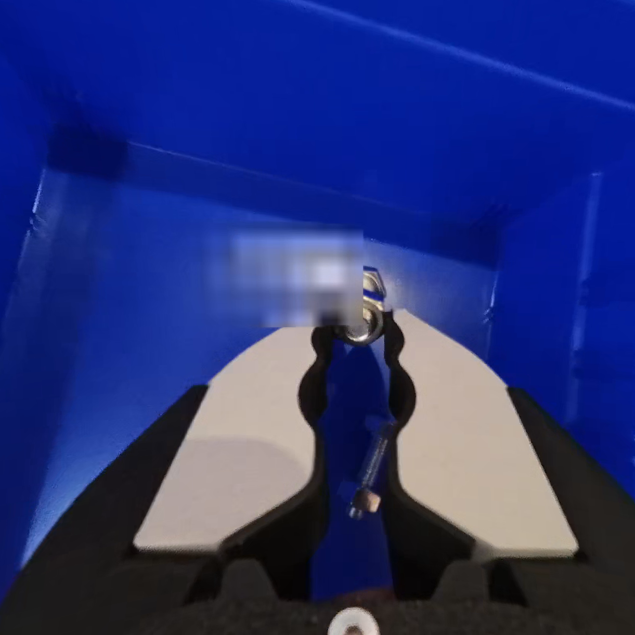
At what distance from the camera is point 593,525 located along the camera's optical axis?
0.194ft

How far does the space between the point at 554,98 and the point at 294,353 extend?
0.326 ft

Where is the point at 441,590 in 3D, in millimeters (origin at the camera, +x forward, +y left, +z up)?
(53, -17, -37)

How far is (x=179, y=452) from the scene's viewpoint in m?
0.08

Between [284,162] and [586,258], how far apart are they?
4.48 inches

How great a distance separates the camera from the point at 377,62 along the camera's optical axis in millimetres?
117

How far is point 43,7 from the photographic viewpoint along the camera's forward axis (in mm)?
126

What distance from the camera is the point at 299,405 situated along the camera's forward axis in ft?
0.29

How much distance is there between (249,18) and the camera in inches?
4.50

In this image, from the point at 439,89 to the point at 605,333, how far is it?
85mm

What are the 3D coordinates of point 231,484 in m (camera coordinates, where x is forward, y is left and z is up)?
(0.072, 0.014, -0.029)

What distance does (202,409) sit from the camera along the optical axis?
90 millimetres

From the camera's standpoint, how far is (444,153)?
0.473 feet

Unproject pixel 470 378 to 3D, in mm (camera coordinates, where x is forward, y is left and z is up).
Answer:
(93, -36, -15)

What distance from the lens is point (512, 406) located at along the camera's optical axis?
0.08 m

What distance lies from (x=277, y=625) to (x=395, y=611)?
14 millimetres
